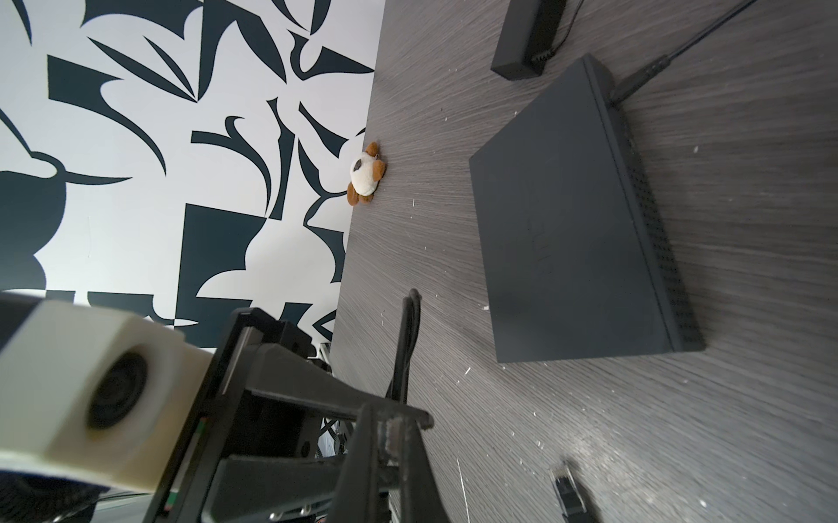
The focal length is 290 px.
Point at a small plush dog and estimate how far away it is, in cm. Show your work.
Position in the image: (368, 169)
Opposite edges: (351, 204), (378, 148)
Apparent span = sqrt((378 - 351)**2 + (204 - 148)**2) = 62 px
Physical span ~ 10.3 cm
Depth = focal length * physical span / apparent span = 290 * 10.3 / 62 = 48.2 cm
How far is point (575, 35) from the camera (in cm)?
20.5
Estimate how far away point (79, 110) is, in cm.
45.0
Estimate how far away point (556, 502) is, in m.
0.18
